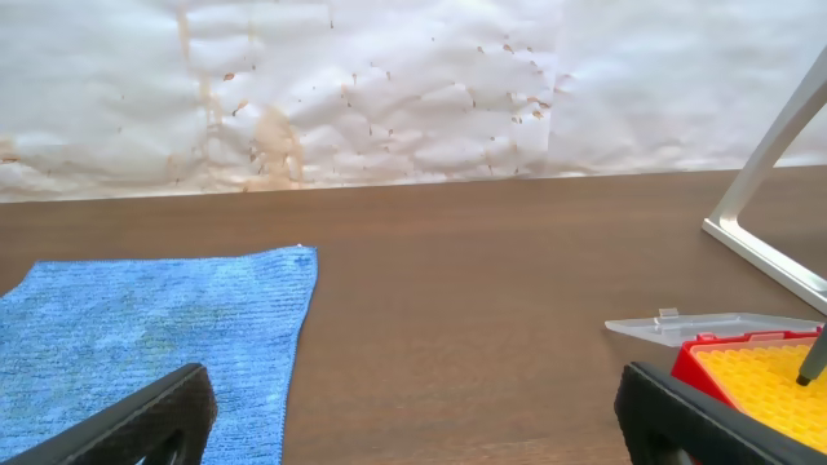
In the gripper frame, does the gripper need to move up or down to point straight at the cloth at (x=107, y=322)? Down.
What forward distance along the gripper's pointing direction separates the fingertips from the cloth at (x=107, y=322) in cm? 20.3 centimeters.
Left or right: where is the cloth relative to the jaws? Left.
